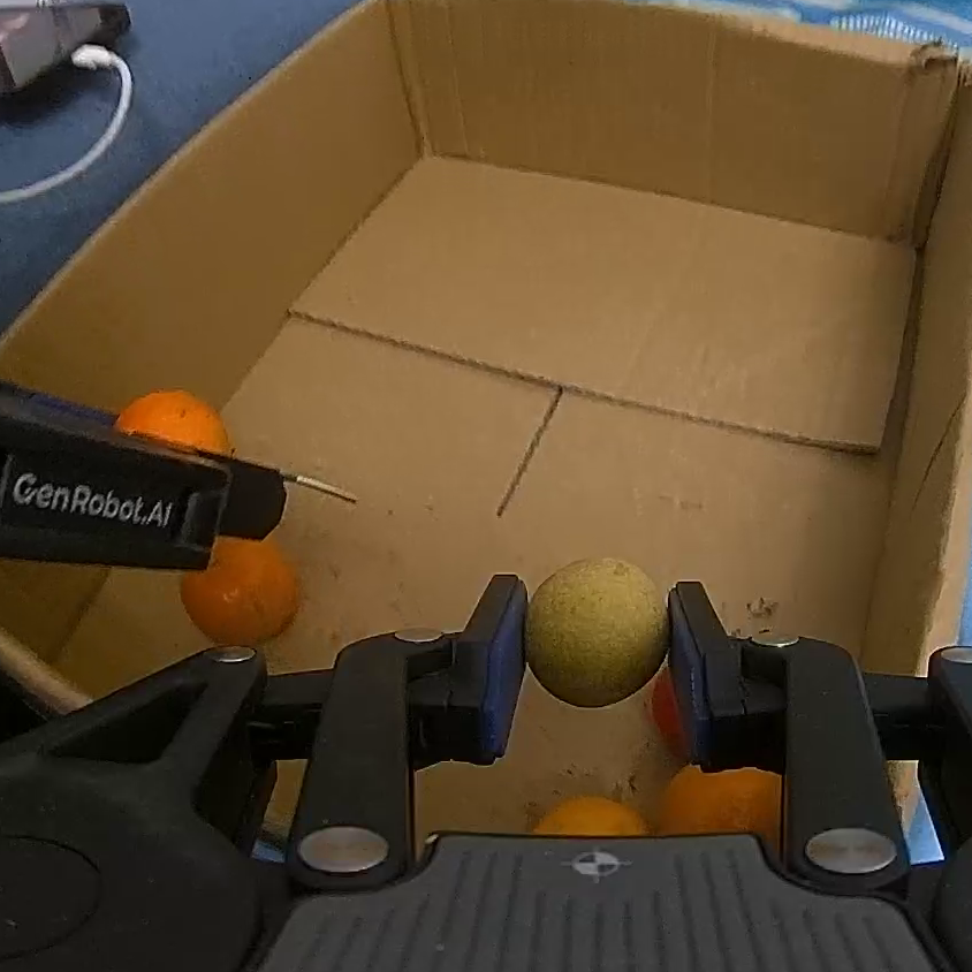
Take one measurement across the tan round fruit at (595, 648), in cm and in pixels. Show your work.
Real size ≈ 2.3 cm
Edges: (595, 560), (595, 706)
Apparent size = 706 − 560 = 146 px
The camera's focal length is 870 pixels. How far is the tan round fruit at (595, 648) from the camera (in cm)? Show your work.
Depth = focal length × real size ÷ apparent size = 870 × 2.3 ÷ 146 = 13.7 cm
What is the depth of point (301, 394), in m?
0.35
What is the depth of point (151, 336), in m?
0.30
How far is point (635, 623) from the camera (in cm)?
13.0
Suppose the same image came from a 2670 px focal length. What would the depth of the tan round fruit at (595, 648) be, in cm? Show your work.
Depth = focal length × real size ÷ apparent size = 2670 × 2.3 ÷ 146 = 42.1 cm
